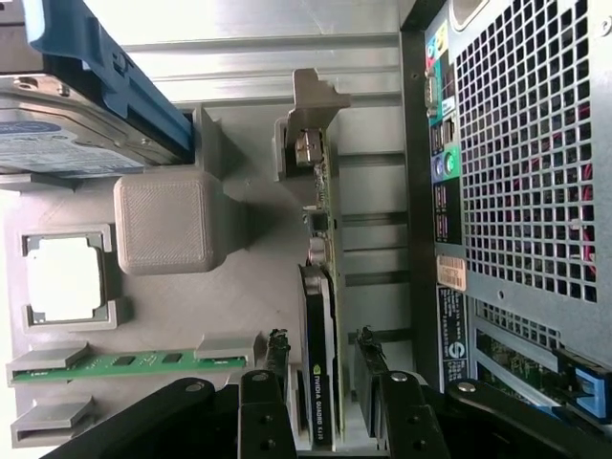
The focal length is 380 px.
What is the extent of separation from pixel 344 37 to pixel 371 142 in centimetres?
7.2

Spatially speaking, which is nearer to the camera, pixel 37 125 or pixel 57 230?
pixel 37 125

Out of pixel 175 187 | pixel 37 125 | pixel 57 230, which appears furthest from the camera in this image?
pixel 57 230

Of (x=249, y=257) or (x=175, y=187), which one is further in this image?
(x=249, y=257)

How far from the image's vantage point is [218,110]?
0.246 meters

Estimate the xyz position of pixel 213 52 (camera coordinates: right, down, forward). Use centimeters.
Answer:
(-6.0, -12.0, 24.6)

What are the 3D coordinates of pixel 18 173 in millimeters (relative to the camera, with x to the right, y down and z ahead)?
(-158, -33, 205)

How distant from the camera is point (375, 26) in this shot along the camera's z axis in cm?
24.9

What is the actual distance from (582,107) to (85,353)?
0.280 meters

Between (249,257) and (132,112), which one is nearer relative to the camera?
(132,112)

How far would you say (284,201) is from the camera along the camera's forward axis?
24.6cm

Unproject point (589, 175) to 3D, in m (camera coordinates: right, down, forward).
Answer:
(0.086, -0.018, 0.112)

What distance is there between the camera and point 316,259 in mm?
181

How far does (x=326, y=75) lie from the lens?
249 mm

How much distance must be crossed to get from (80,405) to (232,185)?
0.168 metres

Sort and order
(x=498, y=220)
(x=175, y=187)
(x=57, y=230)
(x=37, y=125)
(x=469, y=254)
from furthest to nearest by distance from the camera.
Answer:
(x=57, y=230), (x=469, y=254), (x=498, y=220), (x=37, y=125), (x=175, y=187)

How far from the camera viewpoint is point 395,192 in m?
0.251

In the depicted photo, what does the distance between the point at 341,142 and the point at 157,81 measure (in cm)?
12.8

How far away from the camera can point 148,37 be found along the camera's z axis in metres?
0.245

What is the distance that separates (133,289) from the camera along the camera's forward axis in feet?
0.792

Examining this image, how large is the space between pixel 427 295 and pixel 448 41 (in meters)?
0.148

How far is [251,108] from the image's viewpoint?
24.7cm

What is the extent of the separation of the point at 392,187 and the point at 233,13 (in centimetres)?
15.5
